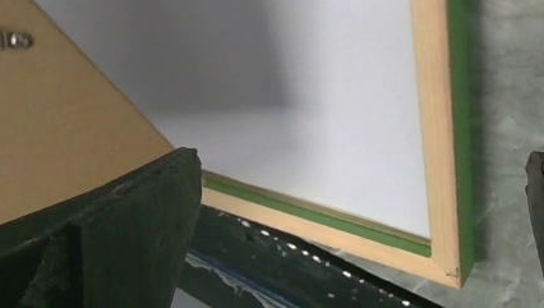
camera-to-pixel (52,262) distance: 93 mm
farther-by pixel (224,90) vs pixel (21,281): 245 mm
straight-line distance pixel (376,214) to pixel (224,90): 113 mm
shallower of pixel (376,214) and pixel (240,265): Pixel (376,214)
